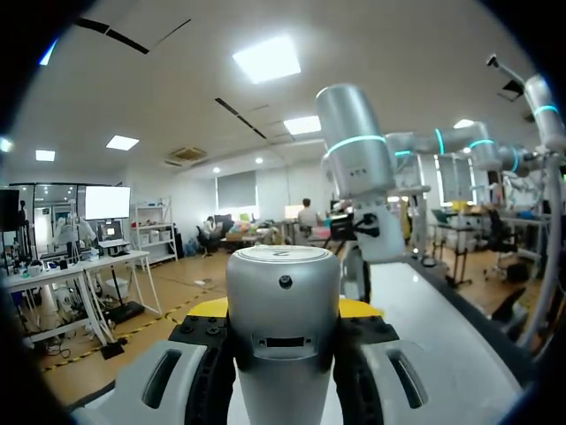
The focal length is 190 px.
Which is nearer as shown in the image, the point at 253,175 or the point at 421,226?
the point at 421,226

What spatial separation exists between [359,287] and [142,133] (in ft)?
12.102

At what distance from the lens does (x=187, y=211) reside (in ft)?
16.190

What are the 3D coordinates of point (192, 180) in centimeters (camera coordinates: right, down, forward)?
(-289.6, -118.3, 511.3)

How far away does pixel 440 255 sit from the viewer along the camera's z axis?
197.8cm

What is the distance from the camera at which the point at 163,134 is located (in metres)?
2.563

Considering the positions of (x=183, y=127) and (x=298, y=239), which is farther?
(x=298, y=239)

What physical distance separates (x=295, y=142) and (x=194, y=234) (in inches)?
149.51

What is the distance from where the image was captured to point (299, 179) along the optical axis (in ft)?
16.070

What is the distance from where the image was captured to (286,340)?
66mm

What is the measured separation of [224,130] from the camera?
3.051 metres

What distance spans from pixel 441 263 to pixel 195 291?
328.0 cm

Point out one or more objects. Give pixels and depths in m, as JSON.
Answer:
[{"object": "probe", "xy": [283, 328], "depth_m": 0.065}]

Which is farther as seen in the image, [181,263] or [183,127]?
[181,263]

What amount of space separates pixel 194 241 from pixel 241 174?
95.23 inches

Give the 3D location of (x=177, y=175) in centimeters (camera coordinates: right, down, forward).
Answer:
(-320.3, -125.8, 468.4)

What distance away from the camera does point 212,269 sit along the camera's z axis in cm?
344.5

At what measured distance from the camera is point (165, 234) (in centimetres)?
410.4
